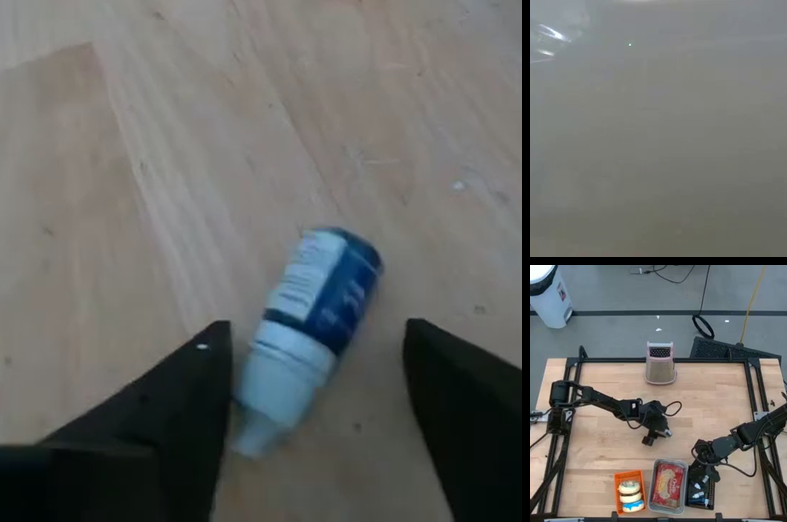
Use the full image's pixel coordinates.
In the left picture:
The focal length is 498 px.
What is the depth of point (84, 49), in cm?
12.6
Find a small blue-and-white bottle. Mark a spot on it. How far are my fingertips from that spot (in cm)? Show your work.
Where the fingertips would meet: pixel (316, 338), depth ≈ 11.0 cm
Small blue-and-white bottle: pixel (315, 303), depth ≈ 8.6 cm
Forward = object depth - fingertip depth = 8.6 - 11.0 = -2.4 cm
Right of the fingertips ≈ -0.2 cm
Down from the fingertips ≈ -1.0 cm
Straight-line distance = √(forward² + right² + down²) = √((-2.4)² + (-0.2)² + (-1.0)²) = 2.6 cm
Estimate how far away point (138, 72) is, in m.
0.12
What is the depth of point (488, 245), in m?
0.10
